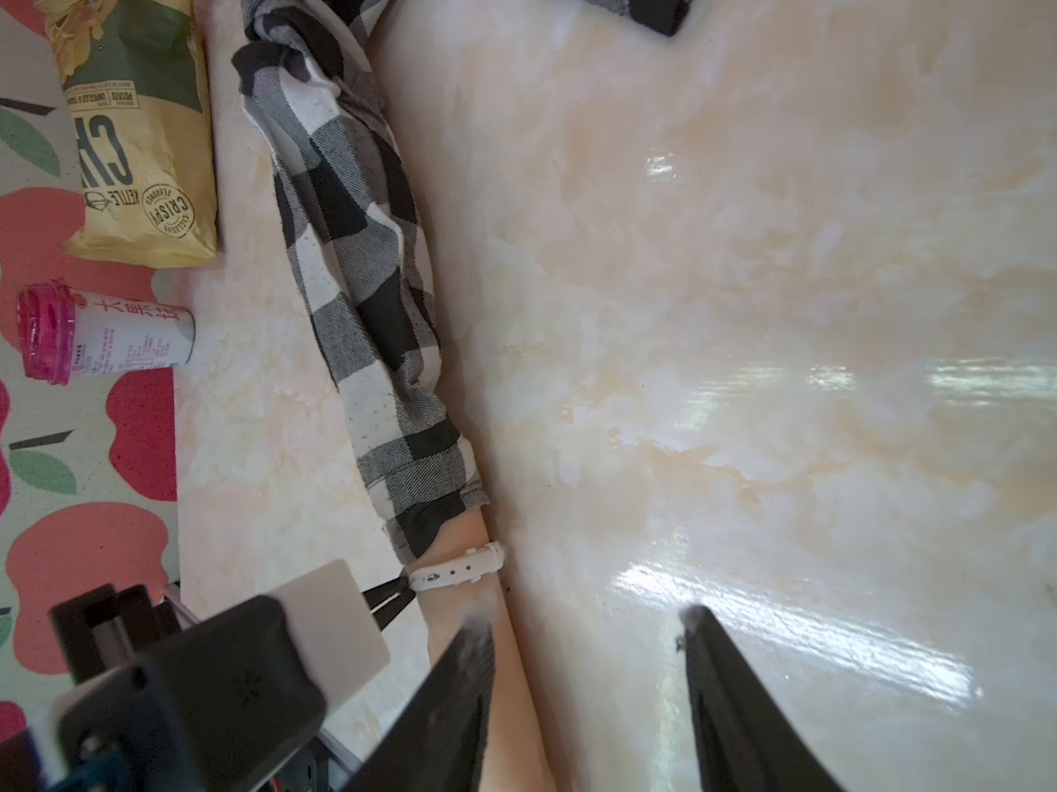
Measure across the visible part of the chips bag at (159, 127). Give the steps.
Physical size: about 11.8 cm
Edge pixels: (77, 137), (209, 122)
Size in the image = sqrt((209 - 77)^2 + (137 - 122)^2) = 133 px
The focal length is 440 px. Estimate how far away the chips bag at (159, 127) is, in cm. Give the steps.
Depth = focal length * physical size / size in the image = 440 * 11.8 / 133 = 39.0 cm
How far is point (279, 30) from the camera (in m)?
0.220
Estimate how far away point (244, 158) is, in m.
0.396
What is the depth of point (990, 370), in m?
0.137
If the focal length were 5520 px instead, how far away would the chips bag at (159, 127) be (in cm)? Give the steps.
Depth = focal length * physical size / size in the image = 5520 * 11.8 / 133 = 489.7 cm
